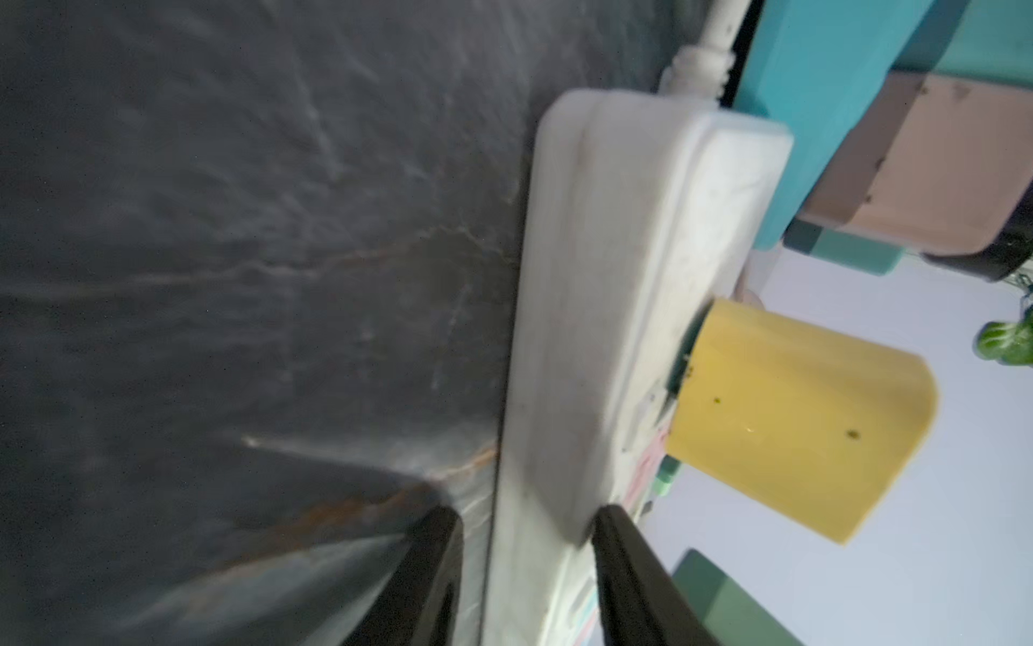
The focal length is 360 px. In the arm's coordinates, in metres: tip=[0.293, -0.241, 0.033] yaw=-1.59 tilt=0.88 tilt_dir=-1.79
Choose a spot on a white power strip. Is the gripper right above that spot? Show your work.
White power strip: pixel (658, 173)
Where the gripper would land: (521, 523)
Gap right in the image ≈ 0.017 m
Gap up in the image ≈ 0.082 m
Image right, in the arm's axes = (cos(yaw), sin(yaw)) = (cos(-1.59), sin(-1.59)) = (-0.019, -1.000)
Image up, in the arm's axes = (-sin(yaw), cos(yaw)) = (1.000, -0.019)
Move = gap right × image right + gap up × image up = 0.017 × (-0.019, -1.000) + 0.082 × (1.000, -0.019) = (0.082, -0.019) m
New position = tip + move = (0.293, -0.241) + (0.082, -0.019) = (0.375, -0.260) m
Length of the move = √(0.082² + (-0.019)²) = 0.084 m
Lined up (within 0.02 m)? 0.084 ≥ 0.02, so no
